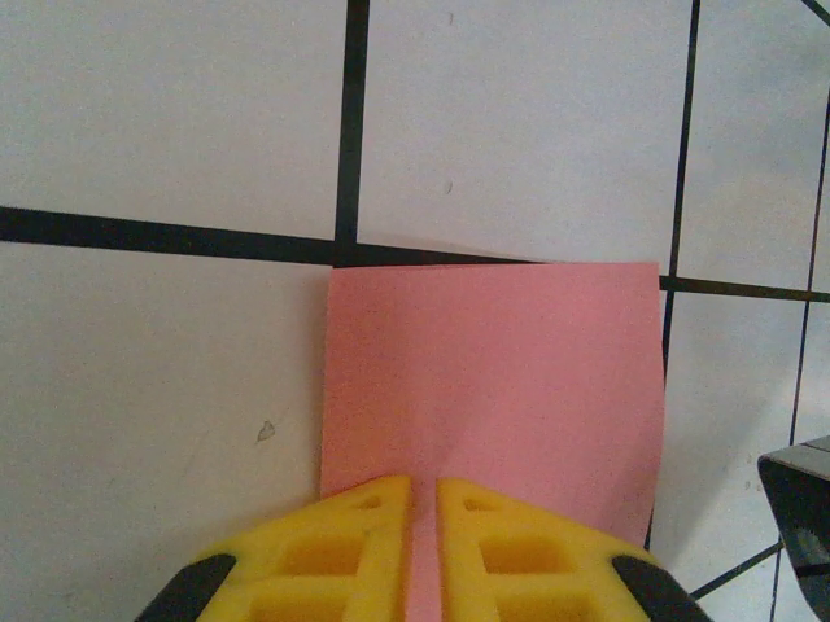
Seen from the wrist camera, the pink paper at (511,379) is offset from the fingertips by 1.9 cm right.
